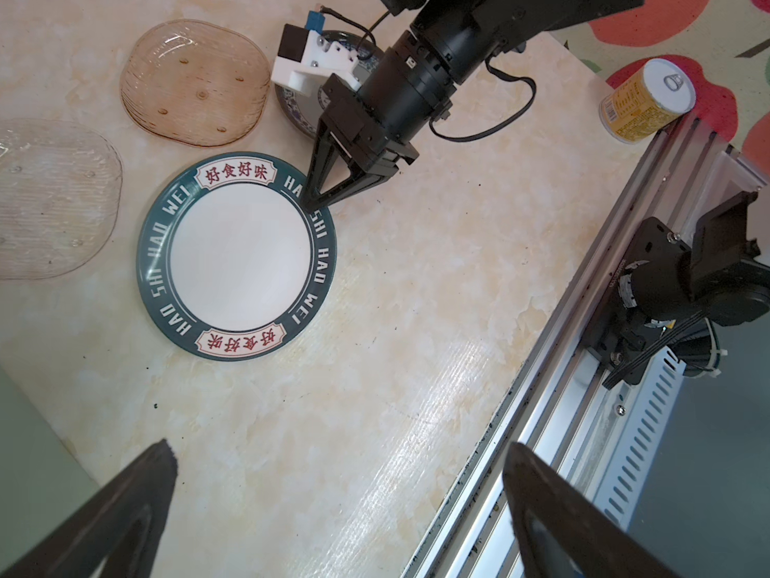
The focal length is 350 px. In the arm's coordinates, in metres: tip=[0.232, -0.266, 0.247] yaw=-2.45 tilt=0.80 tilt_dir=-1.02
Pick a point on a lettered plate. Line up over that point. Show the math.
Lettered plate: pixel (236, 256)
Going straight down, the gripper lands at: (294, 408)
Gap right in the image ~ -0.061 m
Gap up in the image ~ 0.131 m
Image right, in the arm's axes = (cos(yaw), sin(yaw)) = (cos(-2.45), sin(-2.45)) = (-0.770, -0.638)
Image up, in the arm's axes = (-sin(yaw), cos(yaw)) = (0.638, -0.770)
Move = gap right * image right + gap up * image up = -0.061 * (-0.770, -0.638) + 0.131 * (0.638, -0.770) = (0.131, -0.062) m
Target = tip + move = (0.232, -0.266) + (0.131, -0.062) = (0.363, -0.328) m
Length of the move = sqrt(0.131**2 + (-0.062)**2) = 0.145 m
Already lined up (within 0.02 m)? 0.145 >= 0.02, so no
